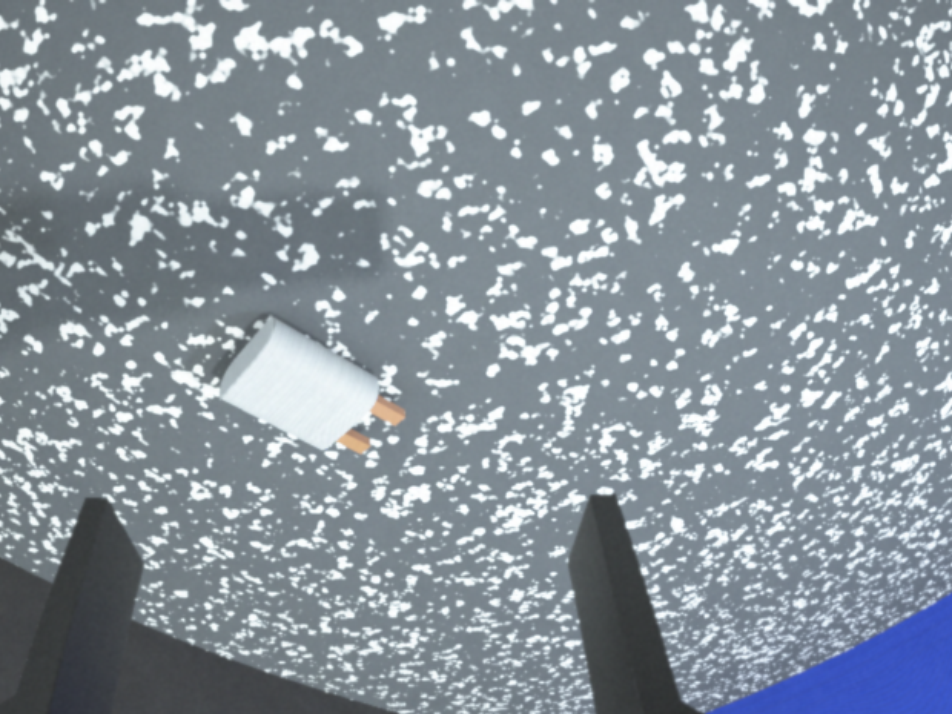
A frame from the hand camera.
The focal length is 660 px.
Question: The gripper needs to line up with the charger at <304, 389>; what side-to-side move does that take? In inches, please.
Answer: It's 0.9 in to the left.

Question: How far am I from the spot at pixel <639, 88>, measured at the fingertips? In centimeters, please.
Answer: That's about 15.4 cm.

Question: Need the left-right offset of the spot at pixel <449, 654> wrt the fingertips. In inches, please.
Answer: 1.6 in to the right to line up with the spot at pixel <449, 654>.

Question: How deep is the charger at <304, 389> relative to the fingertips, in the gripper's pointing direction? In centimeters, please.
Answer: I'd say 10.2 cm.

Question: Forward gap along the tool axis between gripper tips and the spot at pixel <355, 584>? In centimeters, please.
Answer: Approximately 12.4 cm.

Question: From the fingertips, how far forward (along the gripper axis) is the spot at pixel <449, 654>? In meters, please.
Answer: About 0.127 m.

